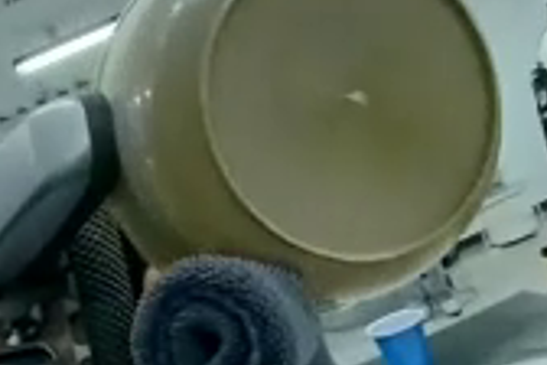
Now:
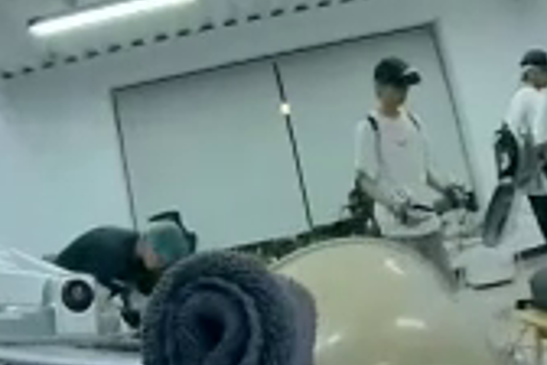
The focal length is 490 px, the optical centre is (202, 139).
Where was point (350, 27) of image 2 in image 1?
hidden
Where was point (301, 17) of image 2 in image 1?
hidden
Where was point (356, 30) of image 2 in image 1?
hidden
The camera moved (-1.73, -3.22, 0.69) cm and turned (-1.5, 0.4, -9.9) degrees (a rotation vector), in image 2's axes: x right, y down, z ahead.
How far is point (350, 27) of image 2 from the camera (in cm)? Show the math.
Match in image 1: hidden, so can't triangulate
Depth ~ 468.6 cm
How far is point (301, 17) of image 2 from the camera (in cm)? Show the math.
Match in image 1: hidden, so can't triangulate
Depth ~ 476.2 cm
